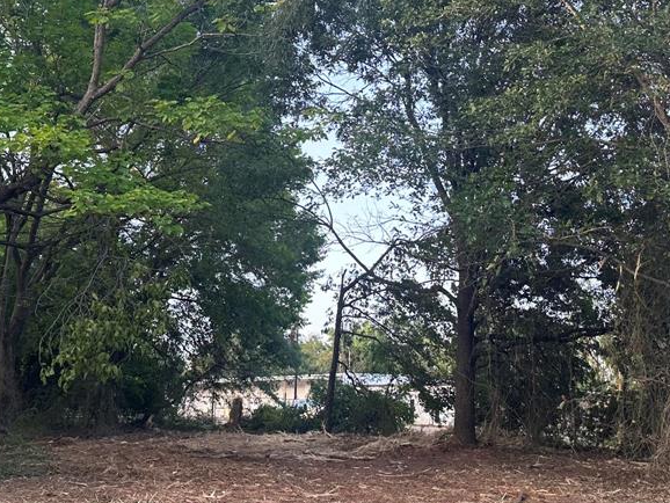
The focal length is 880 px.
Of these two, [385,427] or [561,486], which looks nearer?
[561,486]

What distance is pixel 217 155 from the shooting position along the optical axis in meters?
12.3

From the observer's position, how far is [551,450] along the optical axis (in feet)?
40.5

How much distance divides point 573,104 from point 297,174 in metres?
5.01

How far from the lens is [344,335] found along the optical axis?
15.0 metres

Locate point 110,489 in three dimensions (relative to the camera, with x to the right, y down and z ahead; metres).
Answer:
(-1.93, 2.05, 7.54)

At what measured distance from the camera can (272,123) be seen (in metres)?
12.5

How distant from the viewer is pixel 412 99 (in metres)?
11.7

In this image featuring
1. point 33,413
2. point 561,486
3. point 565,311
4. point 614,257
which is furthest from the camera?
point 33,413

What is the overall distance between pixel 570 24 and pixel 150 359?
11.0 m

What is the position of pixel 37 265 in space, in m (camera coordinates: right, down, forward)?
(-4.79, 0.23, 14.18)

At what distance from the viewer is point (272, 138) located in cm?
1220

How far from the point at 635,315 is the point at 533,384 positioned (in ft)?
9.29

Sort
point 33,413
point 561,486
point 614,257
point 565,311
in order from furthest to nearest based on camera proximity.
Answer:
point 33,413, point 565,311, point 614,257, point 561,486

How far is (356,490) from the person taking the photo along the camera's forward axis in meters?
8.06

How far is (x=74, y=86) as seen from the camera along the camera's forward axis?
1144cm

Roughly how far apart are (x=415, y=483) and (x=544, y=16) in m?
5.16

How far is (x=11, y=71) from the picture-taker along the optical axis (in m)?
9.92

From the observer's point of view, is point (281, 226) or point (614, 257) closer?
point (614, 257)

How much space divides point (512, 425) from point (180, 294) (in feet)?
21.9

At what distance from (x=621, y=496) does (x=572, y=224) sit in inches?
128

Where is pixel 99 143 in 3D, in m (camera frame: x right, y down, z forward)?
(-2.69, -1.23, 10.04)
